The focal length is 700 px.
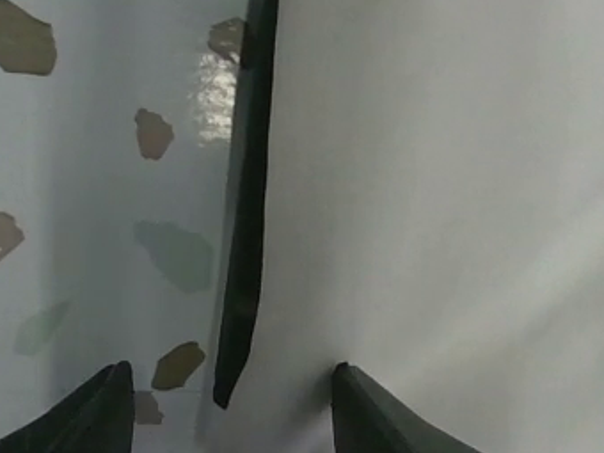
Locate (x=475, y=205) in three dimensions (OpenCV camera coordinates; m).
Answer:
(0.036, -0.004, 0.152)

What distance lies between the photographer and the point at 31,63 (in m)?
0.134

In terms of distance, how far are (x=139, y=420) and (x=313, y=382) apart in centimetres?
4.1

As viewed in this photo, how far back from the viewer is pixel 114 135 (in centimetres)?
14.1

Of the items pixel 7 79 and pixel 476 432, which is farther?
pixel 476 432

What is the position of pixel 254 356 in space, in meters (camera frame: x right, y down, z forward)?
(-0.010, 0.028, 0.147)

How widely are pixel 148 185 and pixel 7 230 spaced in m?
0.030

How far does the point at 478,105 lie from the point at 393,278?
0.126 ft

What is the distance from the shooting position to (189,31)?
14.1 cm

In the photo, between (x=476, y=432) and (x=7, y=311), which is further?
(x=476, y=432)

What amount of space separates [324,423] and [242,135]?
6.6 cm

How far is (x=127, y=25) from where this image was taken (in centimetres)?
13.8

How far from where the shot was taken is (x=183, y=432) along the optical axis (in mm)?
157

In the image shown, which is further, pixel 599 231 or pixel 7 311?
pixel 599 231

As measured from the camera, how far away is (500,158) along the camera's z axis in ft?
0.497

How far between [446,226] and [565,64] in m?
0.040

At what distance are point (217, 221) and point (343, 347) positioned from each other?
0.038 m

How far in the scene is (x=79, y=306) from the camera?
14.5cm

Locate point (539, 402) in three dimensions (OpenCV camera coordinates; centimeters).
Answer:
(5.5, 4.1, 16.4)

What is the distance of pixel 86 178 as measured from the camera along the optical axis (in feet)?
0.462

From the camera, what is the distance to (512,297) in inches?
6.28
